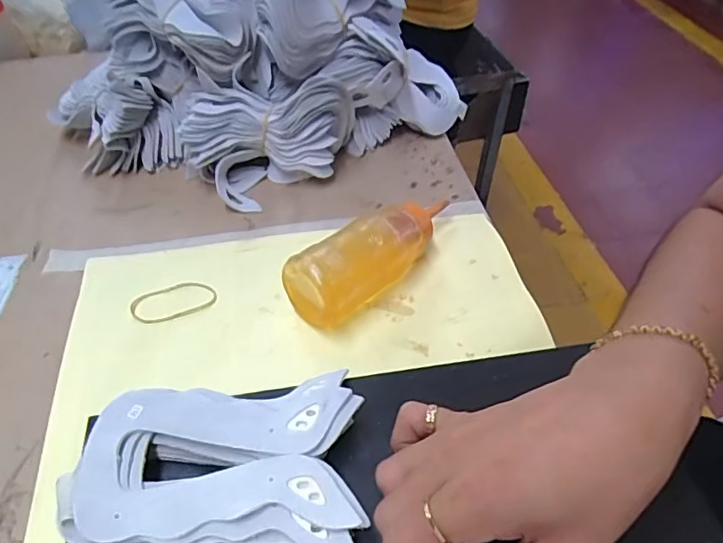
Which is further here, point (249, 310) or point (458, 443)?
point (249, 310)

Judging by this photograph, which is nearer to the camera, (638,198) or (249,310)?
(249,310)

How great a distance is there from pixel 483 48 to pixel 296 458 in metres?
1.128

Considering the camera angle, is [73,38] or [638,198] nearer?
[73,38]

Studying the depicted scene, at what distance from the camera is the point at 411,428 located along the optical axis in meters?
0.265

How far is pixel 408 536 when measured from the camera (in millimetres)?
212

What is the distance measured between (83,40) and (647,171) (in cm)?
158.9

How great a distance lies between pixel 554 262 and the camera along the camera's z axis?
1.497 metres

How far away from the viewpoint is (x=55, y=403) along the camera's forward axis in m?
0.322

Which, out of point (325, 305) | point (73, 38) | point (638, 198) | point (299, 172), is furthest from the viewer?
point (638, 198)

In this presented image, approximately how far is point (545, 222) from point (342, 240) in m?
1.329

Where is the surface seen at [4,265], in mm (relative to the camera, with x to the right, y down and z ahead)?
(-271, -5, 400)

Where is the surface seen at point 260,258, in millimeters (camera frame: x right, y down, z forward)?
(-77, -10, 411)

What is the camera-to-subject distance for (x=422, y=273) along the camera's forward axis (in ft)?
1.330

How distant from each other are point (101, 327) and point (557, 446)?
0.288 meters

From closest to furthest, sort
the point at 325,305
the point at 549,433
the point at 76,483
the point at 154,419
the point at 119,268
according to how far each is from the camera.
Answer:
the point at 549,433
the point at 76,483
the point at 154,419
the point at 325,305
the point at 119,268

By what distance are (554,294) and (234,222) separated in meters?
1.142

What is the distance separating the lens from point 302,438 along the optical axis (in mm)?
261

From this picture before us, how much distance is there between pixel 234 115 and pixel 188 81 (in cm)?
7.5

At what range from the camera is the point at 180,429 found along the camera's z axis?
26.3 cm

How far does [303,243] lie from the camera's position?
1.386 ft

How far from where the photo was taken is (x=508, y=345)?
0.358 metres

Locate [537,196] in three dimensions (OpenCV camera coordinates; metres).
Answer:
(0.513, -0.219, 1.665)
